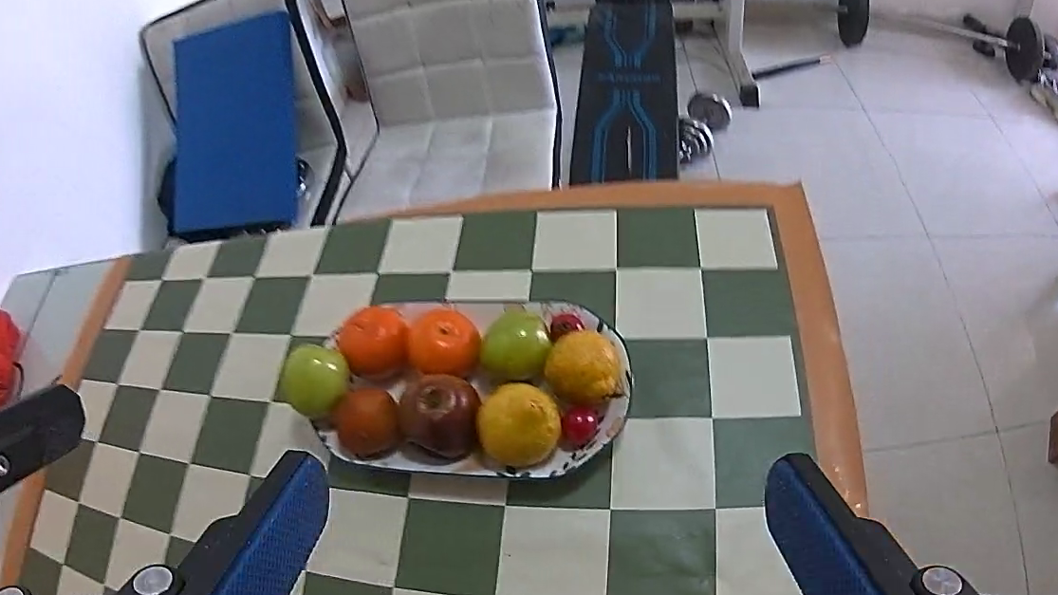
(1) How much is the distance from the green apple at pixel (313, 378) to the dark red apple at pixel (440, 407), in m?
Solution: 0.11
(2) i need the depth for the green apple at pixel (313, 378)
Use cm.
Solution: 44
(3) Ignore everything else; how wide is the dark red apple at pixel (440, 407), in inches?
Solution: 2
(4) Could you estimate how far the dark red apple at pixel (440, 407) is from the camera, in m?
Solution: 0.42
